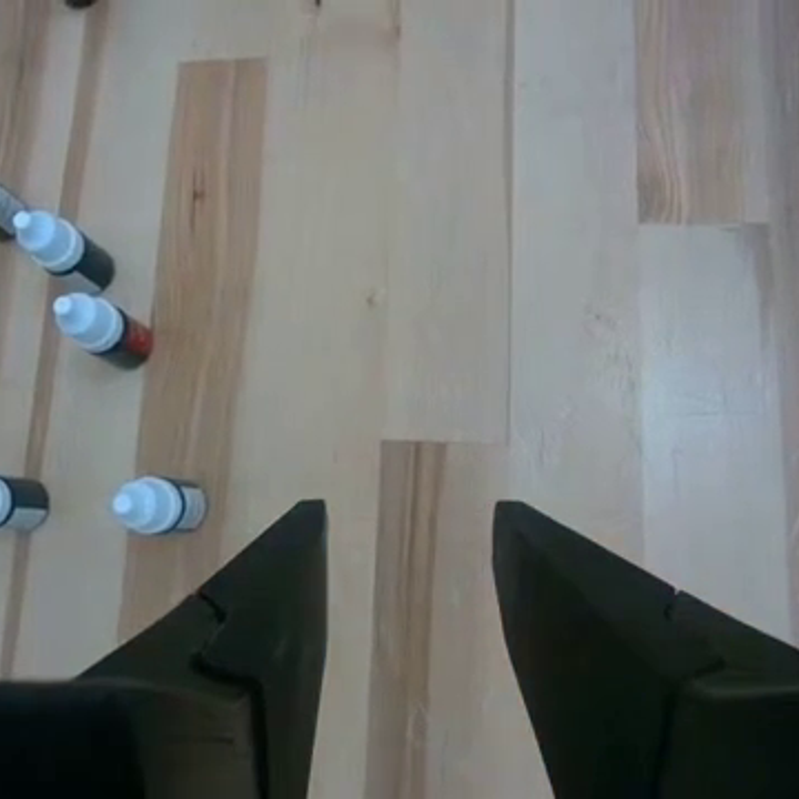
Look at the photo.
How wide should I open the fingers to get around the small bottle at pixel column 158, row 507? Measure in cm.
Answer: 1.7
Give me the depth of the small bottle at pixel column 158, row 507. Measure in cm.
Answer: 22.0
